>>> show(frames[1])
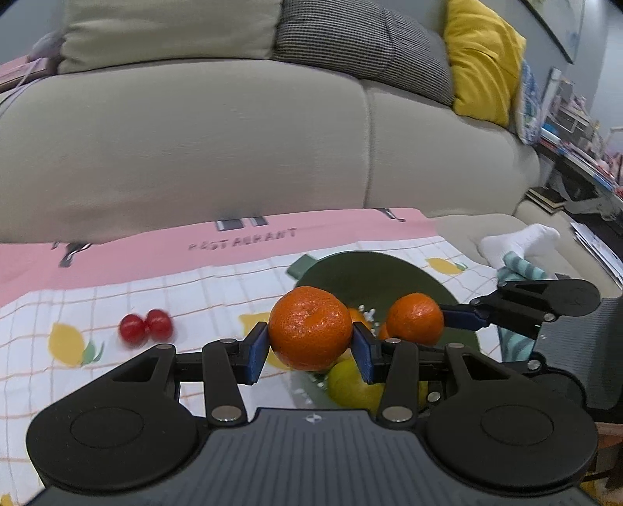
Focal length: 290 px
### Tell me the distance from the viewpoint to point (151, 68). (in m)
approx. 0.346 m

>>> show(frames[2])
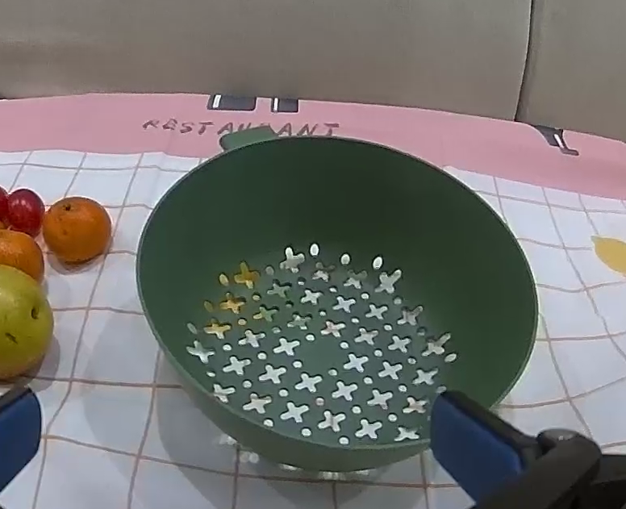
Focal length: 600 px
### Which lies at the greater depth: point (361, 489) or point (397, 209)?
point (397, 209)

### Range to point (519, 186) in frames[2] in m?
approx. 0.497 m

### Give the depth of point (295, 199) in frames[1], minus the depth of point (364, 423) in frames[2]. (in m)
0.197 m

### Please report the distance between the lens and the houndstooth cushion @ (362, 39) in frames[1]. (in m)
approx. 0.469 m

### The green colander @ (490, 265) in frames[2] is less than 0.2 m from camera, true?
nope

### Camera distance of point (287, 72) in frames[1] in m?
approx. 0.454 m

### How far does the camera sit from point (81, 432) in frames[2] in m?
approx. 0.290 m

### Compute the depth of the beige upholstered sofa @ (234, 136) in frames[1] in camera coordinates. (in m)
approx. 0.432 m

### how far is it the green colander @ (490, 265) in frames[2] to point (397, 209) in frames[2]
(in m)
approx. 0.070 m

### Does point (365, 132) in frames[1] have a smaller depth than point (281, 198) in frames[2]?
nope

